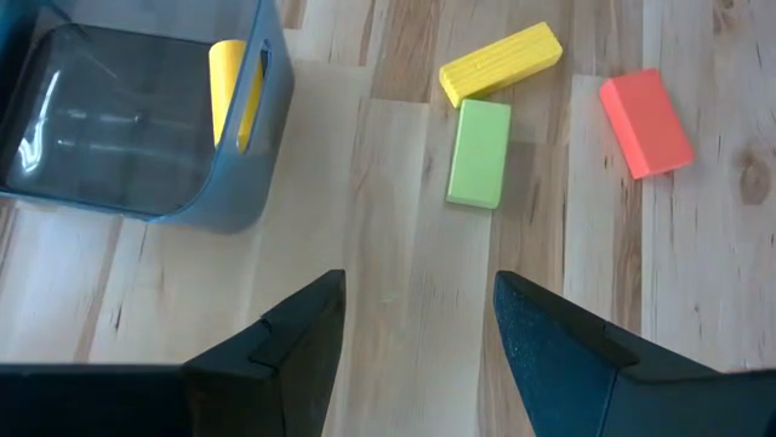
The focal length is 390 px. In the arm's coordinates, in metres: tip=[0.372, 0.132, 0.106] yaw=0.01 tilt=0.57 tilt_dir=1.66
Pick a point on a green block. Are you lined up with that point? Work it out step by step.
Green block: pixel (479, 151)
Spot straight below the gripper: (421, 301)
Gap right in the picture: about 0.035 m
Gap up in the picture: about 0.084 m
Picture right, in the arm's axes = (cos(yaw), sin(yaw)) = (cos(0.01), sin(0.01)) = (1.000, 0.010)
Picture up, in the arm's axes = (-sin(yaw), cos(yaw)) = (-0.010, 1.000)
Move = gap right * picture right + gap up * picture up = 0.035 * (1.000, 0.010) + 0.084 * (-0.010, 1.000) = (0.034, 0.084) m
Goal = tip + move = (0.372, 0.132) + (0.034, 0.084) = (0.406, 0.216) m
Length of the move = sqrt(0.034^2 + 0.084^2) = 0.091 m
Lined up (within 0.02 m)? 0.091 >= 0.02, so no
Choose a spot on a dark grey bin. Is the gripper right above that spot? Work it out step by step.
Dark grey bin: pixel (135, 121)
Spot straight below the gripper: (421, 301)
Gap right in the picture: about -0.179 m
Gap up in the picture: about 0.113 m
Picture right, in the arm's axes = (cos(yaw), sin(yaw)) = (cos(0.01), sin(0.01)) = (1.000, 0.010)
Picture up, in the arm's axes = (-sin(yaw), cos(yaw)) = (-0.010, 1.000)
Move = gap right * picture right + gap up * picture up = -0.179 * (1.000, 0.010) + 0.113 * (-0.010, 1.000) = (-0.180, 0.111) m
Goal = tip + move = (0.372, 0.132) + (-0.180, 0.111) = (0.192, 0.243) m
Length of the move = sqrt((-0.180)^2 + 0.111^2) = 0.211 m
Lined up (within 0.02 m)? 0.211 >= 0.02, so no
